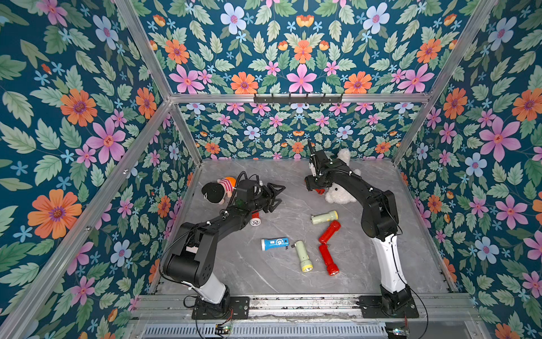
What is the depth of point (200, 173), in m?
1.191
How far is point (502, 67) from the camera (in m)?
0.655
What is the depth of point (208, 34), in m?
0.760
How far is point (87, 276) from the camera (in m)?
0.589
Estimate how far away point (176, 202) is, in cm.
105.6
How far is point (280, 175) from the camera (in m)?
1.162
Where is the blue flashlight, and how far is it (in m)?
(265, 243), 0.862 m
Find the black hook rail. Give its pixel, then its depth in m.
(273, 100), 0.937 m
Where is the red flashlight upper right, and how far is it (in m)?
(335, 226), 0.926 m
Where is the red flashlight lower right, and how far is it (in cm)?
(332, 269), 80.6 cm
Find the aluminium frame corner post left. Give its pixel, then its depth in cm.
(132, 18), 70.8 cm
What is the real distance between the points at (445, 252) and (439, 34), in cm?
87.9
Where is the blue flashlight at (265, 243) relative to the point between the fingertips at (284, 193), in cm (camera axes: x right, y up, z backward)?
-7.6, -20.9, 2.7
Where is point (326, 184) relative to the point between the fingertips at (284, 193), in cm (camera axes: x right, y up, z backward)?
18.8, 3.5, -3.7
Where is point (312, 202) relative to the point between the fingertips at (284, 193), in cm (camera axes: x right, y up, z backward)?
14.3, -5.4, -15.0
